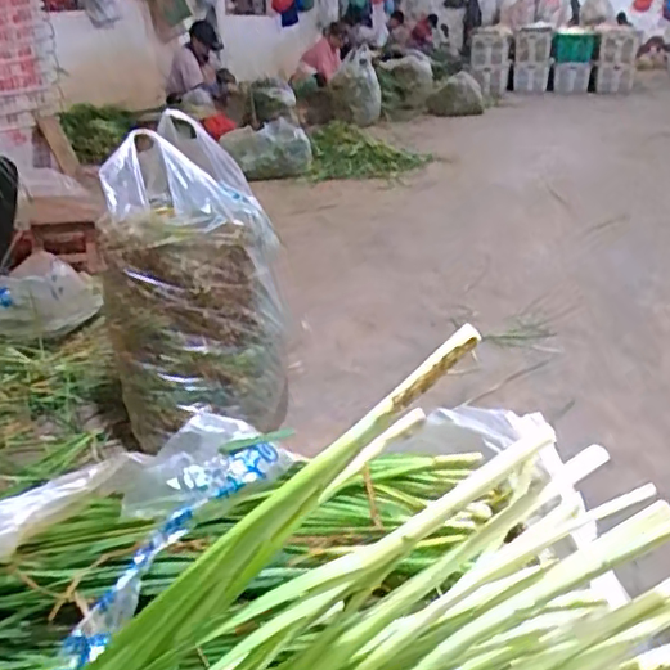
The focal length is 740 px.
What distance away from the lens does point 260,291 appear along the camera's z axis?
146.7 cm

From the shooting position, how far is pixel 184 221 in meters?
1.368

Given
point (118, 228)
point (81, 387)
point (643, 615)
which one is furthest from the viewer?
point (81, 387)

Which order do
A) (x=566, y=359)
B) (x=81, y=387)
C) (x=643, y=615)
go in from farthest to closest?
1. (x=566, y=359)
2. (x=81, y=387)
3. (x=643, y=615)

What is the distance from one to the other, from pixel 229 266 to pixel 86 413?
55.7 cm

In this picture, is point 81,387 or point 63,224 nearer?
point 81,387

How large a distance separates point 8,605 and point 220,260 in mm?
852

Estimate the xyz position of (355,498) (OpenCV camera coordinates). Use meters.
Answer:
(0.019, 0.154, 0.705)

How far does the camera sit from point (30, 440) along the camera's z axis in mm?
1587

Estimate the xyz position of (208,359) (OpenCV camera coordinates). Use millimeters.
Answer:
(-252, 48, 1470)

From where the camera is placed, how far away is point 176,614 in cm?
23.1

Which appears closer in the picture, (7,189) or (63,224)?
(7,189)

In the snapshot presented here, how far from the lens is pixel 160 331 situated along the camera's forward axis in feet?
4.636

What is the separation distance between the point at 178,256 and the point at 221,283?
10.5 cm

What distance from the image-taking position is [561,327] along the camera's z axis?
227.6 centimetres

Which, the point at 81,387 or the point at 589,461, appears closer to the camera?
the point at 589,461

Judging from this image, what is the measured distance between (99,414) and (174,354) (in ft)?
1.216

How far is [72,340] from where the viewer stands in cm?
208.2

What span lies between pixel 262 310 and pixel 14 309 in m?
0.763

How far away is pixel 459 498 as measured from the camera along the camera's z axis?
0.249 meters

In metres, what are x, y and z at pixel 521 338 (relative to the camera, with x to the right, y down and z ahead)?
(0.544, 0.010, 2.187)

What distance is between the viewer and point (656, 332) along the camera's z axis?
2205 mm

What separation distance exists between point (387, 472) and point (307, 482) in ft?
1.561
